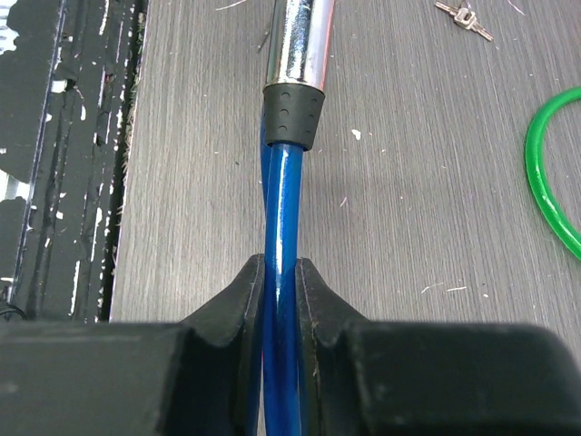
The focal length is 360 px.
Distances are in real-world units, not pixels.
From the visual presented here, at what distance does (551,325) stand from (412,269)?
0.121 meters

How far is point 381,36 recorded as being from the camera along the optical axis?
0.346m

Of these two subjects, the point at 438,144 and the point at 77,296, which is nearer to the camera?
the point at 77,296

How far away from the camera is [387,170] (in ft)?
1.010

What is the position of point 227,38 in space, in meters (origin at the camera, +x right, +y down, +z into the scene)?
(-0.054, -0.170, 0.329)

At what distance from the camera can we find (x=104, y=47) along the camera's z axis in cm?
31.3

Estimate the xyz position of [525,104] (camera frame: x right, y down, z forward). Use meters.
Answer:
(0.232, -0.113, 0.341)

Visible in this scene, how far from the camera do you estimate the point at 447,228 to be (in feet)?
0.981

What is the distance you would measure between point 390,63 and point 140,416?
370 mm

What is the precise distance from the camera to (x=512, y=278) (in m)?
0.292

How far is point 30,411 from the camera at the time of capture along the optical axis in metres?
0.030

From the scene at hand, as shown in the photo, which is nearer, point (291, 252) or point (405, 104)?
point (291, 252)

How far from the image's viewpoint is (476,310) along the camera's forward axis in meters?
0.282

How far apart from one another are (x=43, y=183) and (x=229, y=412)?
283mm

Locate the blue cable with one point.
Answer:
(281, 182)

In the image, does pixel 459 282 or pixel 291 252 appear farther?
pixel 459 282

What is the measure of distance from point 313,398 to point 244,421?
0.066 feet

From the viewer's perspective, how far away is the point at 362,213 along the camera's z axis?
11.62 inches
